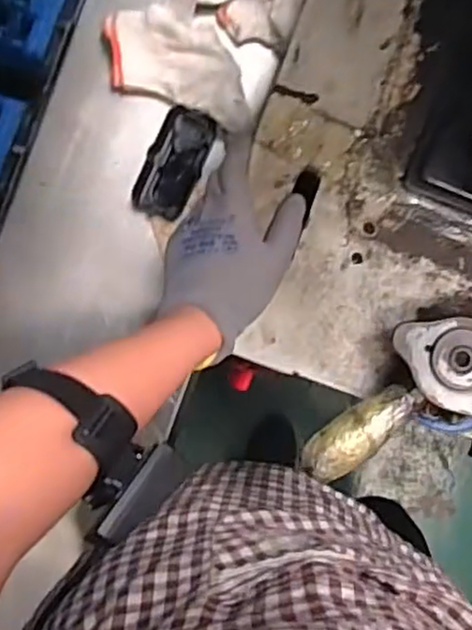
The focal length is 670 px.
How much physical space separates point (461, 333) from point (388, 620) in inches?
7.58

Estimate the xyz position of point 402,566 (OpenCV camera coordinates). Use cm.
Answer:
(12.7, 19.0, 48.3)

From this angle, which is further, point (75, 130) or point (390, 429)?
point (75, 130)

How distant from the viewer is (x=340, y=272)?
52.4cm

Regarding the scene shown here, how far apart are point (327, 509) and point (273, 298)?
21.6 centimetres

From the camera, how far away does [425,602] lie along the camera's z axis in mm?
420

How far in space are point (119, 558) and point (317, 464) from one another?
16.3 centimetres

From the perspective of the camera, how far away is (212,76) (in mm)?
668

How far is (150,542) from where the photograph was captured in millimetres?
505

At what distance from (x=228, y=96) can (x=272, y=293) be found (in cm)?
23.5

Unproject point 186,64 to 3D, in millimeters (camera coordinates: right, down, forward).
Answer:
(-42, -241, 664)

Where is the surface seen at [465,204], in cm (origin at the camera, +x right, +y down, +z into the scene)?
(18.4, -8.7, 51.0)

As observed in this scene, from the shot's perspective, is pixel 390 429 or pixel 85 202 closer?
pixel 390 429

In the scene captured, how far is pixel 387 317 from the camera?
0.52 meters

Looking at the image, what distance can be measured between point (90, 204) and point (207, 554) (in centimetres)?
39.0

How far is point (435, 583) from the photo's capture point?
1.591 feet

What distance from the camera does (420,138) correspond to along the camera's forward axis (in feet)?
1.71

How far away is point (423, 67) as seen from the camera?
1.717 ft

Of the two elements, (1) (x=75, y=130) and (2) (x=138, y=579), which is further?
(1) (x=75, y=130)

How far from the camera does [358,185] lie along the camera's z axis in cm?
52.5

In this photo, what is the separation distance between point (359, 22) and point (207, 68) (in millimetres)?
184
